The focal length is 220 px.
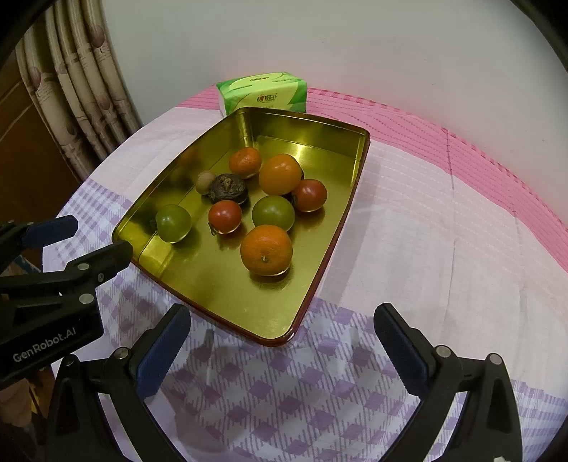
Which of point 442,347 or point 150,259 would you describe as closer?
point 442,347

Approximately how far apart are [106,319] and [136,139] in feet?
1.128

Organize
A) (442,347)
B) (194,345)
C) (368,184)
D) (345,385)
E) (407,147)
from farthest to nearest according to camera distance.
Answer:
1. (407,147)
2. (368,184)
3. (194,345)
4. (345,385)
5. (442,347)

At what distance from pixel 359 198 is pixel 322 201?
0.052 m

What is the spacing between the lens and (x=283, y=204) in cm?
18.2

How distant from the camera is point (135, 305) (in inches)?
6.42

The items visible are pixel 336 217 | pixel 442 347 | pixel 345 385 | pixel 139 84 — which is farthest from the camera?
pixel 139 84

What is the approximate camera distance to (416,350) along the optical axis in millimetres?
62

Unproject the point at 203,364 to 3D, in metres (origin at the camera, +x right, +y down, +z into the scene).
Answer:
(-0.062, 0.101, 0.137)

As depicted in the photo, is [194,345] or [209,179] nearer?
[194,345]

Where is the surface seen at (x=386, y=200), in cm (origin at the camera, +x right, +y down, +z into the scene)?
(11.2, -3.4, 22.1)

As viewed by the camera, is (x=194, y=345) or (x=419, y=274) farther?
(x=419, y=274)

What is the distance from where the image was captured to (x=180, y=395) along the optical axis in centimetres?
12.1

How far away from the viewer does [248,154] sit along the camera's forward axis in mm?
226

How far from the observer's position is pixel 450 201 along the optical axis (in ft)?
0.725

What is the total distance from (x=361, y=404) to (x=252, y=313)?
109mm

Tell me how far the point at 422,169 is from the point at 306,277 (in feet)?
0.739

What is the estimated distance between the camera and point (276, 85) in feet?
0.932

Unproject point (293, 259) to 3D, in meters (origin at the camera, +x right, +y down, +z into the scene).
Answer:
(0.008, 0.024, 0.188)

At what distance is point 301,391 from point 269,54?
0.583m

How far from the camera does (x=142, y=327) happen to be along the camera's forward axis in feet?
0.494

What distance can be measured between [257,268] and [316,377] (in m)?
0.091

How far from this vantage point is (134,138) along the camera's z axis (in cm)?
34.1
